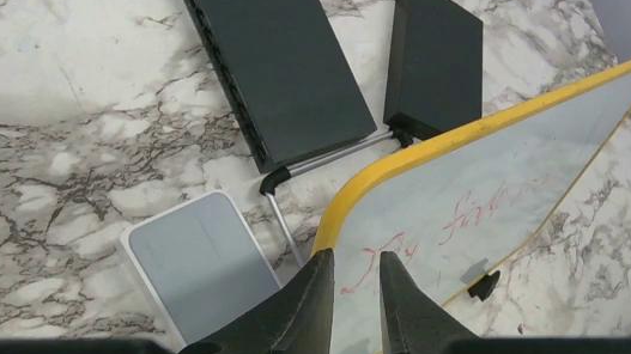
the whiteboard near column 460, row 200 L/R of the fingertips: Right
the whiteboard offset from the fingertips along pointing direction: 59 mm
